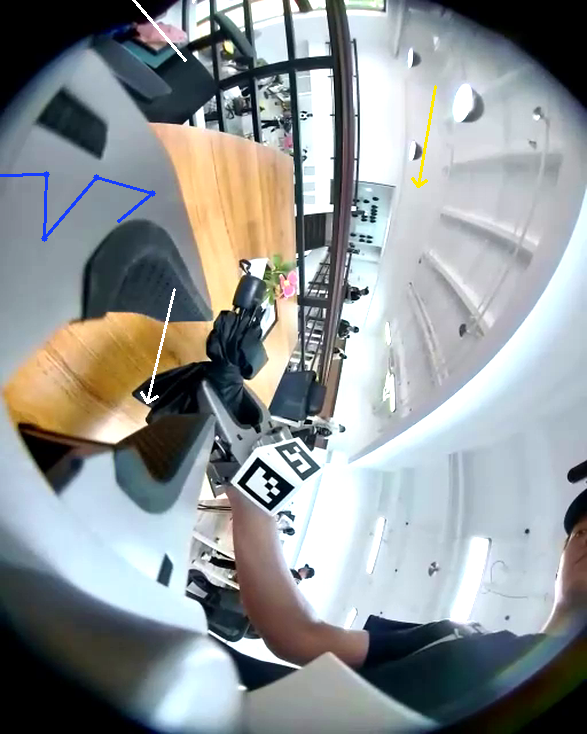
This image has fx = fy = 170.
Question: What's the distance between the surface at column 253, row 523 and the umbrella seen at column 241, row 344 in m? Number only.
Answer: 0.24

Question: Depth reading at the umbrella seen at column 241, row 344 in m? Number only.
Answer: 0.21

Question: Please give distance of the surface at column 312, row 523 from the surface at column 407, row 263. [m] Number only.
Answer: 8.18

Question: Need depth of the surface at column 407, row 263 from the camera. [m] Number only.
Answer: 4.58

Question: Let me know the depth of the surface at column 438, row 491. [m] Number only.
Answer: 2.17

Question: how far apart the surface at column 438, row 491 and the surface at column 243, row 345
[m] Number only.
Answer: 3.98

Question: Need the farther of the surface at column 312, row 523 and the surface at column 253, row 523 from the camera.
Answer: surface at column 312, row 523

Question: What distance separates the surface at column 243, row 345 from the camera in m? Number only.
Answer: 0.21

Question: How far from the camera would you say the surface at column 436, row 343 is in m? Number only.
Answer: 3.37

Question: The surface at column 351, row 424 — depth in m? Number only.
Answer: 4.89

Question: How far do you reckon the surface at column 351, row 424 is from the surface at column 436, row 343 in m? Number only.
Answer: 3.18

